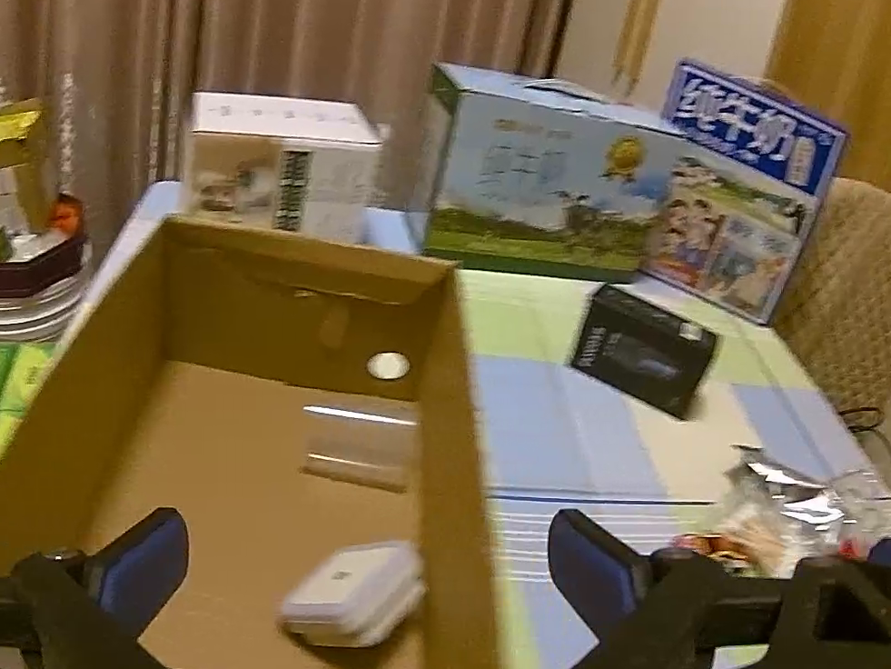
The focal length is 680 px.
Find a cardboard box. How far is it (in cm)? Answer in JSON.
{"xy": [293, 164], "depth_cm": 62.5}
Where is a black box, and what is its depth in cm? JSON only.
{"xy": [641, 349], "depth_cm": 57.0}
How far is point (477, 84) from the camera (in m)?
0.64
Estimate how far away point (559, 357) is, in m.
0.62
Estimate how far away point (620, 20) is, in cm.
112.2
